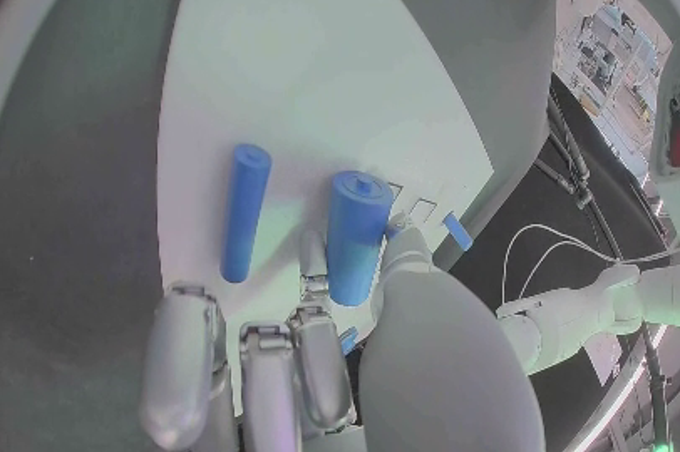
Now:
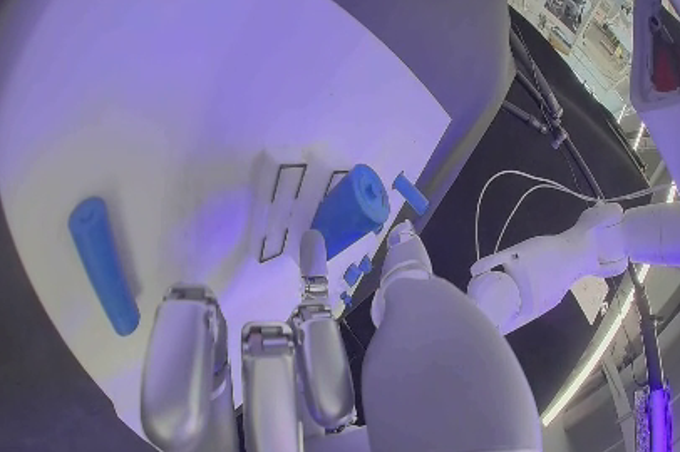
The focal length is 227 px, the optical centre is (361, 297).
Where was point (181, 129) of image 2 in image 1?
[335, 121]
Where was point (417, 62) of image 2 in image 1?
[482, 120]
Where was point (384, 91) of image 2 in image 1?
[457, 139]
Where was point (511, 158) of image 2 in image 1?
[539, 214]
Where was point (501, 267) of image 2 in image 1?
[524, 312]
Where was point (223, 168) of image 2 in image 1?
[348, 165]
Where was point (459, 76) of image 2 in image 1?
[507, 133]
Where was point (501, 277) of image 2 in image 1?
[524, 320]
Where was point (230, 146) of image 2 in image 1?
[358, 149]
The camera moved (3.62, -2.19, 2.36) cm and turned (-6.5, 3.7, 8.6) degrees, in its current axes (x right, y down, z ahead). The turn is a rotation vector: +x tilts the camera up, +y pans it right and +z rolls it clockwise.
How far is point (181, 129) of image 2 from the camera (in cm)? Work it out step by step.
In image 1: (335, 121)
Lens distortion: too large to triangulate
Depth by eye: about 5.6 cm
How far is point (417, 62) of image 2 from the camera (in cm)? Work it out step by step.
In image 1: (482, 120)
Lens distortion: too large to triangulate
Depth by eye: about 13.1 cm
